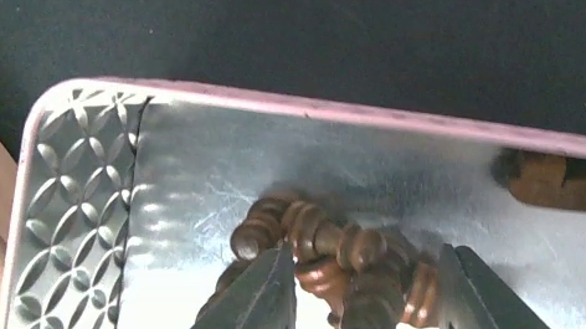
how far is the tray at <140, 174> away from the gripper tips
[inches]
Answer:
3.3 in.
